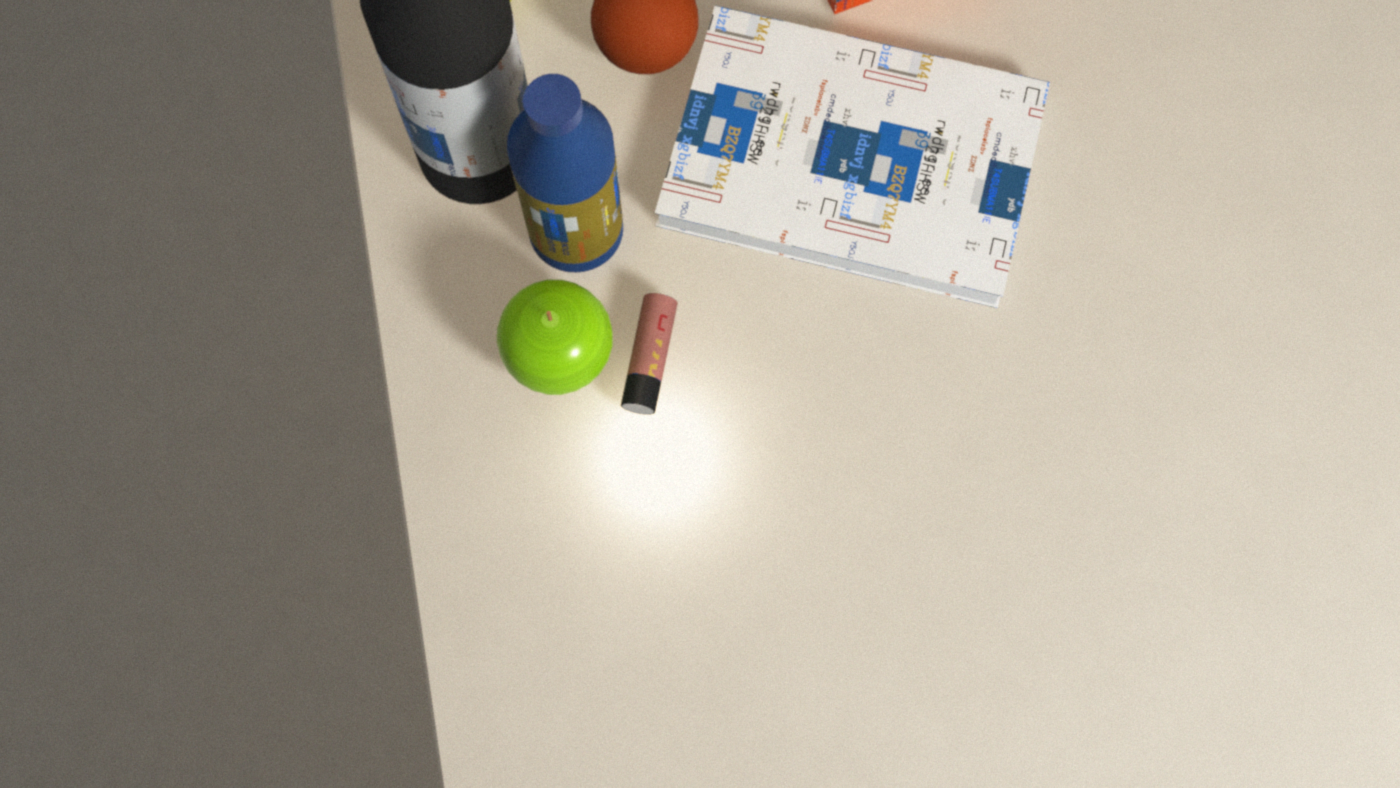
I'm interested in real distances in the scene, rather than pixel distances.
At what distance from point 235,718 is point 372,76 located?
924 mm

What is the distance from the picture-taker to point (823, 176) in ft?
3.323

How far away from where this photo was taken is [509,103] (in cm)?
93.7

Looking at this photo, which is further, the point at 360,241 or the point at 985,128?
the point at 360,241

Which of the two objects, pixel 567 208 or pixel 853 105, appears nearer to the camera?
pixel 567 208

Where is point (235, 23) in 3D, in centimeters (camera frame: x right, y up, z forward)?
(-55.4, 44.2, 199.5)

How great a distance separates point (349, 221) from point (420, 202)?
0.921 m

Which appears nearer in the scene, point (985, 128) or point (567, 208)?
point (567, 208)

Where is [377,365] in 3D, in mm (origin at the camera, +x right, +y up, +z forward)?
(-360, 32, 1867)

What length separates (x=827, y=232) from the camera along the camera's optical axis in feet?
3.288

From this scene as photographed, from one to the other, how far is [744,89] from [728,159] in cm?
4.8

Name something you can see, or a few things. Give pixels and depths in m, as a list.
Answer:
- battery [649, 354]: 0.979 m

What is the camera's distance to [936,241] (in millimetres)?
1000

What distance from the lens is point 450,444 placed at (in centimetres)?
98.5

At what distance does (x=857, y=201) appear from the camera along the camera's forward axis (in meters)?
1.008

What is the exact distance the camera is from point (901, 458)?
0.982 metres

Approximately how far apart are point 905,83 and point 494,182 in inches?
10.23

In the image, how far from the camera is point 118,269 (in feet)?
6.240
